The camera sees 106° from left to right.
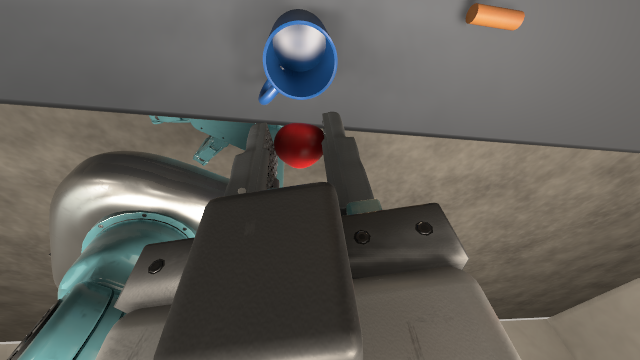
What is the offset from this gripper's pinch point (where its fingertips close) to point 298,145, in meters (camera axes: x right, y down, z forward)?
(0.001, 0.007, -0.013)

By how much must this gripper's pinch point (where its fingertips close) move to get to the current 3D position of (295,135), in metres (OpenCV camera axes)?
(-0.001, 0.002, -0.013)

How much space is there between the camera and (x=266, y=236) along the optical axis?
4.8 cm

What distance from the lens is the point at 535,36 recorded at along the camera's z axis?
0.313m

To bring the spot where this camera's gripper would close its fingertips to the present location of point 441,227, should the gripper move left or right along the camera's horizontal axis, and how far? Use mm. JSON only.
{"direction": "right", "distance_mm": 48}

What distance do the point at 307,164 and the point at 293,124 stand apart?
26 mm

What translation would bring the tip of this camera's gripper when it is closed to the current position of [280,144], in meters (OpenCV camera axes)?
(-0.010, 0.006, -0.007)

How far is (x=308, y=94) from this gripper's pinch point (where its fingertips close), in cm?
13.0

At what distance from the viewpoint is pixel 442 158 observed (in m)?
1.584

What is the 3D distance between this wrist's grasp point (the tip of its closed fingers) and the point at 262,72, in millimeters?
208

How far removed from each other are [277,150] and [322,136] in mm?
30

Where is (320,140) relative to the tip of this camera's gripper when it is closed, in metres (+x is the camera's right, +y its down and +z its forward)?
(0.014, 0.004, -0.010)

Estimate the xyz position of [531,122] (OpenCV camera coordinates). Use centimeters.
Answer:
(35.5, -9.7, 40.6)

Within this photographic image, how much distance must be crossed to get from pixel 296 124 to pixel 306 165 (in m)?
0.026

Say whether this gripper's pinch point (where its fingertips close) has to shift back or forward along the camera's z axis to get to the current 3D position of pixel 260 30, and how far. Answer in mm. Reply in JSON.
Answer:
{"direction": "forward", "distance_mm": 130}

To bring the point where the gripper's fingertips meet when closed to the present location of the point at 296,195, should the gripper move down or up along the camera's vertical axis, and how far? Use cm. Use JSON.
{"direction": "down", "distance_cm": 3.1}

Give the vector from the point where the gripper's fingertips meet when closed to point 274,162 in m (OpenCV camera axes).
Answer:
(-0.015, 0.017, -0.005)

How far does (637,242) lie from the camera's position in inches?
104.26

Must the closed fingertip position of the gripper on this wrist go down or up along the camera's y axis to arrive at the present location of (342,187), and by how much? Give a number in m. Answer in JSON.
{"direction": "down", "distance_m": 0.031}

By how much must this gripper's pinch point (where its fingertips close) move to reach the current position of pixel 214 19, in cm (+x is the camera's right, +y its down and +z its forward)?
(-10.6, -15.4, 11.9)
